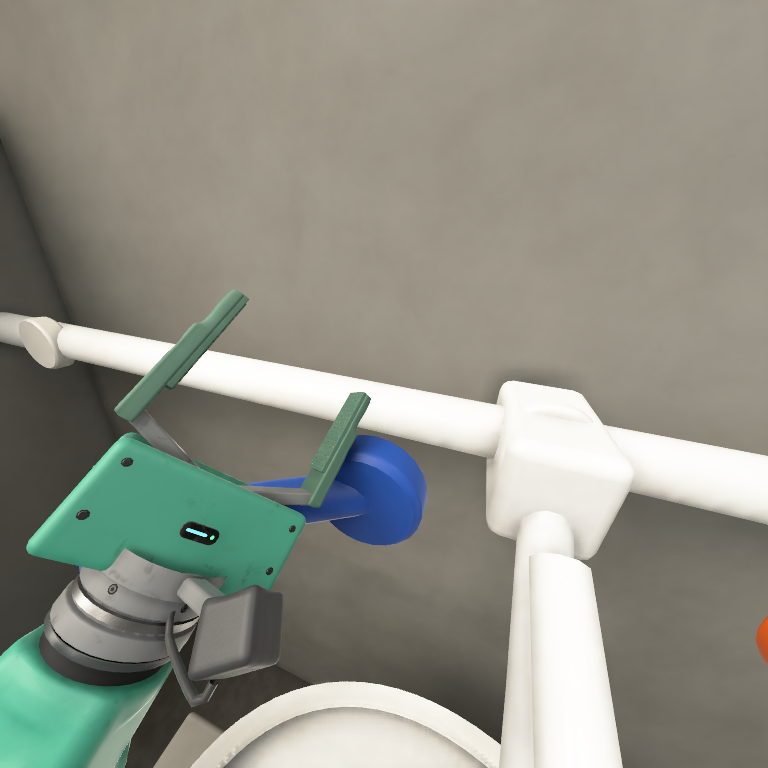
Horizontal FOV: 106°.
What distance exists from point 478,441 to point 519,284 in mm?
250

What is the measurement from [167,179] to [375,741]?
128.0 centimetres

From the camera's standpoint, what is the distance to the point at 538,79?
35.1cm

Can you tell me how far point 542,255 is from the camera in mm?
416

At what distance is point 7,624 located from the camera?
2.690 feet

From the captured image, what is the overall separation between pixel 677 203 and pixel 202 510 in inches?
22.69

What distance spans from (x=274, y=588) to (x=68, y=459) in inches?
30.83

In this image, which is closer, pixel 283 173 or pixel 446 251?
pixel 446 251

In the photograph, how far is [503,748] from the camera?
24.6cm

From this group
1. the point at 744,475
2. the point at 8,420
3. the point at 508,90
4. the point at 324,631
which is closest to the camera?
the point at 744,475

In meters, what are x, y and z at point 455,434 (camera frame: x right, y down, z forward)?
(0.096, 0.068, 0.384)

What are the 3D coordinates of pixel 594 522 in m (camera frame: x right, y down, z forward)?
(0.218, 0.143, 0.297)

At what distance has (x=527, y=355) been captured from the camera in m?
0.47

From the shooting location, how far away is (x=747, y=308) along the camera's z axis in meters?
0.37

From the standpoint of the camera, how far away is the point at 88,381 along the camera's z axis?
896 mm

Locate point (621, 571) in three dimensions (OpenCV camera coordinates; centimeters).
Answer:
(46.8, 36.9, 56.5)

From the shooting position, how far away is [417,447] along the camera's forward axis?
2.003 ft

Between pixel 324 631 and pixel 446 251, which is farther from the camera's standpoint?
pixel 324 631

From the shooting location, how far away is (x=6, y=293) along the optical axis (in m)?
0.71

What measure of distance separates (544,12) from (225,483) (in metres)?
0.58

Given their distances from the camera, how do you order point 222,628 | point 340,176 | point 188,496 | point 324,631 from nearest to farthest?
point 222,628
point 188,496
point 340,176
point 324,631

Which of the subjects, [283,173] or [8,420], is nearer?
[283,173]

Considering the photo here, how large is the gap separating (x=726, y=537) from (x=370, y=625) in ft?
3.03
